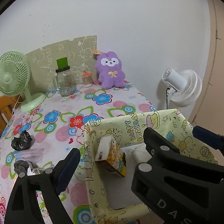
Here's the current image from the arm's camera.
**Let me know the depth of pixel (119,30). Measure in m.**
0.480

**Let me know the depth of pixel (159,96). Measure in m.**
0.833

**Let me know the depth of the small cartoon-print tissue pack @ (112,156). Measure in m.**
0.150

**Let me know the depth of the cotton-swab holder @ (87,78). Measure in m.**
0.531

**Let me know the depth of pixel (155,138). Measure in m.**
0.088

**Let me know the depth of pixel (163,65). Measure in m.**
0.667

